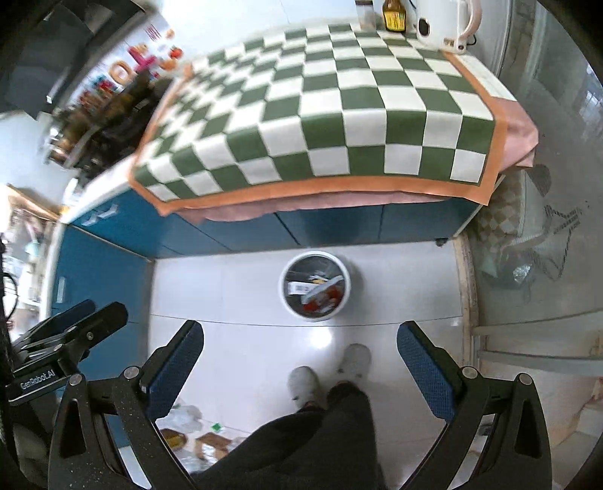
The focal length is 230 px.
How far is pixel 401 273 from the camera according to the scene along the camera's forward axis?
3.273 feet

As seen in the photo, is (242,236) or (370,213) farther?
(242,236)

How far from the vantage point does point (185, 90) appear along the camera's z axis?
0.537 m

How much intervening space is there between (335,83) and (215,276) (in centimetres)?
109.4

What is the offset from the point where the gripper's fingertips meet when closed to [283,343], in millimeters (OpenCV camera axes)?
(-84, 372, 895)

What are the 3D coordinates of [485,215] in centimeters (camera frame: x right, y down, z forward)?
(79.1, -17.4, 75.2)

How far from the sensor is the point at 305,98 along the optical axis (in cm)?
37.2

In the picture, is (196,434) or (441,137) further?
(196,434)

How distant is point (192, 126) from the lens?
1.434 ft

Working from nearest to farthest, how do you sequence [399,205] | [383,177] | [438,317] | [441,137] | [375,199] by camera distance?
[441,137]
[383,177]
[375,199]
[399,205]
[438,317]

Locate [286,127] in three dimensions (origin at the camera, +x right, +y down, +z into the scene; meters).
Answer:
(-0.026, -0.227, 0.367)

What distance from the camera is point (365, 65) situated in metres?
0.375

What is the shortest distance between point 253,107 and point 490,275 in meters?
1.024

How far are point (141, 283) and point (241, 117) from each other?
4.139 feet

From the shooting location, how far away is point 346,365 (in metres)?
0.887

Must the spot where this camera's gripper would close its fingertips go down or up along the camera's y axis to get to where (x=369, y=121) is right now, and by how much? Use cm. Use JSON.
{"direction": "up", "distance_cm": 26.8}

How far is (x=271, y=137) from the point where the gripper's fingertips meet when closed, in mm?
366

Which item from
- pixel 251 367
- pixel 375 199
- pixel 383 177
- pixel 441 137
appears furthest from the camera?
pixel 251 367

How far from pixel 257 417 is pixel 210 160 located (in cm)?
113.2

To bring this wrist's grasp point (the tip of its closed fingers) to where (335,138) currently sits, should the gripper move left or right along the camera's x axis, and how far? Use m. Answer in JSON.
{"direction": "right", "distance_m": 0.061}

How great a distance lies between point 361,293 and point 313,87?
85.2cm

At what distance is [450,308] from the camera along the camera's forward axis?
89.8cm

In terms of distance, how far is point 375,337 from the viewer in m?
0.945

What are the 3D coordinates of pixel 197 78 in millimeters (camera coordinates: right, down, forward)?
(-347, -595, 549)

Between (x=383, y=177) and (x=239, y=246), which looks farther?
(x=239, y=246)

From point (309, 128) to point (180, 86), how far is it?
61.0cm

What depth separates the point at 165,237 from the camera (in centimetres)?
91.6
